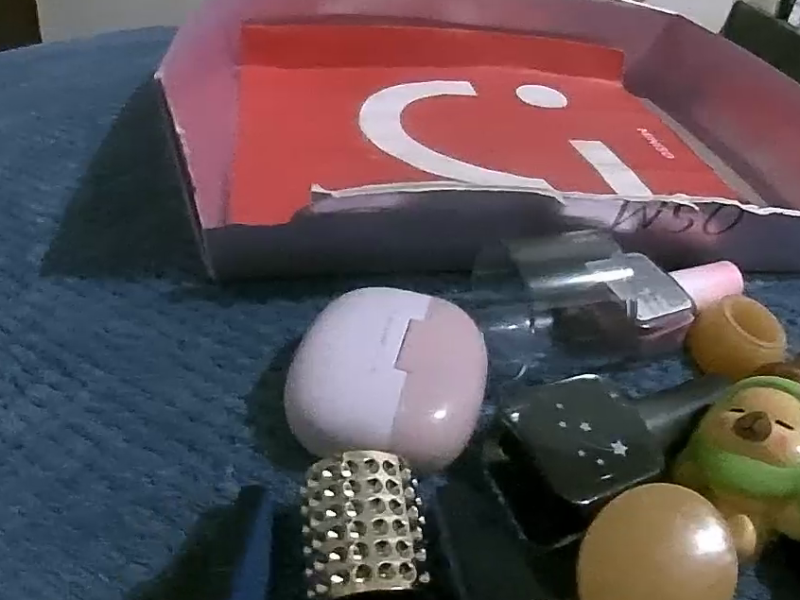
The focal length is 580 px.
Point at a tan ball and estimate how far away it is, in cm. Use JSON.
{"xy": [656, 567], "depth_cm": 10.0}
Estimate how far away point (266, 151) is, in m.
0.240
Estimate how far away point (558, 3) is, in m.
0.314
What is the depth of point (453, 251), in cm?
17.8
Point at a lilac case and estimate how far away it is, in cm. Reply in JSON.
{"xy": [387, 378], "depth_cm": 12.7}
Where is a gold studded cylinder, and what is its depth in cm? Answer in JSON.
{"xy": [368, 539], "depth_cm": 10.6}
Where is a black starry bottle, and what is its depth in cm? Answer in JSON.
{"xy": [581, 444], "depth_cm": 12.2}
